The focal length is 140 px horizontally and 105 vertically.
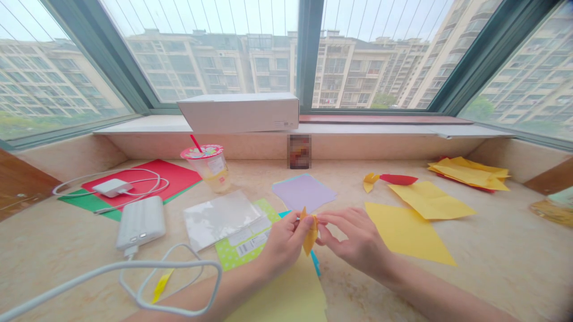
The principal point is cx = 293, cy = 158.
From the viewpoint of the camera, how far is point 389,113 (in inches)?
29.52

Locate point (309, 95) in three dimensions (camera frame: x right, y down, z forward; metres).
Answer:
(0.073, -0.388, 0.656)

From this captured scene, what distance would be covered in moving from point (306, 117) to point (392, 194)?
1.873ft

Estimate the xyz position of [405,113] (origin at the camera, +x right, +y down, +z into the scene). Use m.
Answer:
(0.590, -0.314, 0.749)

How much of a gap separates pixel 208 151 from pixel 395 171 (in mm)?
645

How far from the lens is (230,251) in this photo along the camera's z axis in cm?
28.0

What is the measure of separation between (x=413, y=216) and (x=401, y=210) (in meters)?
0.03

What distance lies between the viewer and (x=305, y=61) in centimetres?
58.5

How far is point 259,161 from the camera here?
606 millimetres

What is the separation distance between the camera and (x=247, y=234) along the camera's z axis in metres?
0.31

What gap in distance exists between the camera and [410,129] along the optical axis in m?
0.58

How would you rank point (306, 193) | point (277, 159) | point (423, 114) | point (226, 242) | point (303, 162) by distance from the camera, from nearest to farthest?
point (226, 242)
point (306, 193)
point (303, 162)
point (277, 159)
point (423, 114)

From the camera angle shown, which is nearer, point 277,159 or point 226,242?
point 226,242

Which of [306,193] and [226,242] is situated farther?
[306,193]

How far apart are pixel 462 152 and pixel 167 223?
1114 mm

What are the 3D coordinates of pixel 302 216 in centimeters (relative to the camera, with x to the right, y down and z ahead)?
(1.7, 14.3, 26.3)

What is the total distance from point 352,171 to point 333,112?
0.43 m

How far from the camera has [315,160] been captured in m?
0.63

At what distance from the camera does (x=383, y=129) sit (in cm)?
57.6

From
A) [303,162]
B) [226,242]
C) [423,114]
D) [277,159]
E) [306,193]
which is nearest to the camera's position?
[226,242]

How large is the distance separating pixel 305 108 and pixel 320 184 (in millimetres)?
498

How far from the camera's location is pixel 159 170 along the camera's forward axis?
0.53 meters
